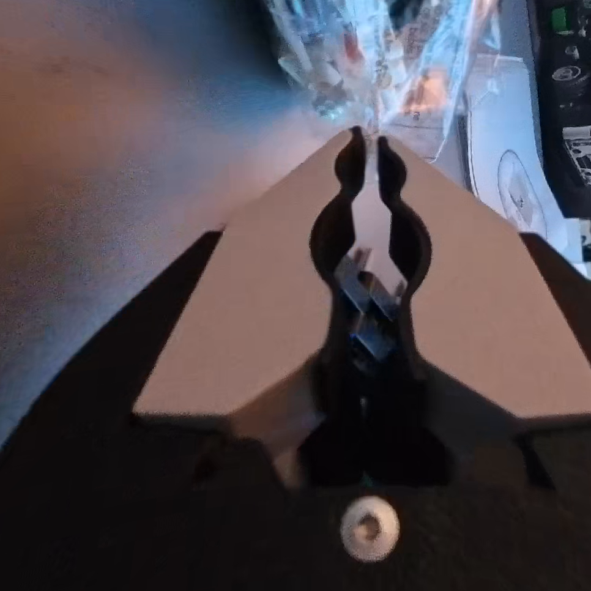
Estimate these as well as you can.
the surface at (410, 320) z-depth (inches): 3.1
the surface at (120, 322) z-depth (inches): 3.4
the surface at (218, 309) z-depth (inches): 3.3
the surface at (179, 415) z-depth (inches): 2.9
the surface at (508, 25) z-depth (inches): 14.1
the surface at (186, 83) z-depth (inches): 5.4
